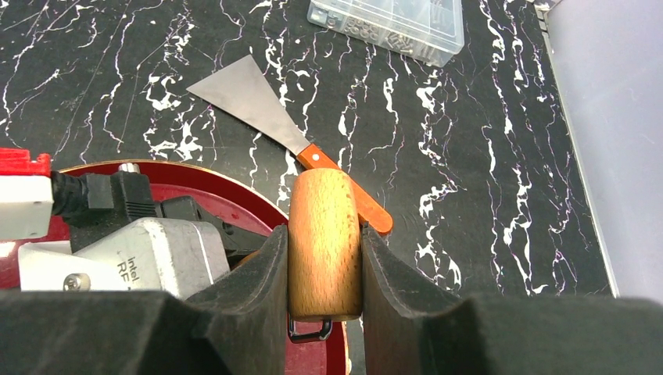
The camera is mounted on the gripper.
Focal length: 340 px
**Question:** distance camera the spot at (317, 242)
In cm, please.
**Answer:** About 12.5 centimeters.

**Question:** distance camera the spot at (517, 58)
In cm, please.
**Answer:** About 52.6 centimeters.

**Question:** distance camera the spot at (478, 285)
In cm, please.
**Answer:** About 34.9 centimeters.

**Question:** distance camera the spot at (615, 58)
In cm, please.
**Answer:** About 49.9 centimeters.

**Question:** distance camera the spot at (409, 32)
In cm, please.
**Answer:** About 42.2 centimeters.

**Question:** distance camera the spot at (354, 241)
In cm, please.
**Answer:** About 13.0 centimeters.

